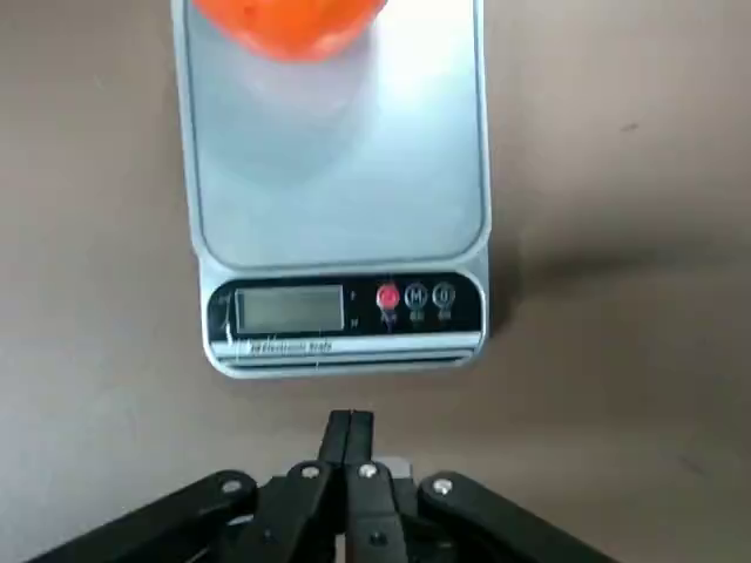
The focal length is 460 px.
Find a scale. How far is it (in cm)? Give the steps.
Pixel: (337, 173)
Endpoints: (187, 190), (488, 177)
Size in the image = sqrt((488 - 187)^2 + (190 - 177)^2) = 301 px
Actual size ≈ 14.5 cm
Depth = focal length * actual size / size in the image = 460 * 14.5 / 301 = 22.2 cm
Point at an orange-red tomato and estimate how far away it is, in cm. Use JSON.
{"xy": [288, 29], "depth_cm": 16.6}
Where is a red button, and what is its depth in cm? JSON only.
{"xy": [387, 298], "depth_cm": 24.1}
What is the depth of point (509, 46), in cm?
25.1
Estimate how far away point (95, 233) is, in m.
0.25
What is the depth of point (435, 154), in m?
0.22
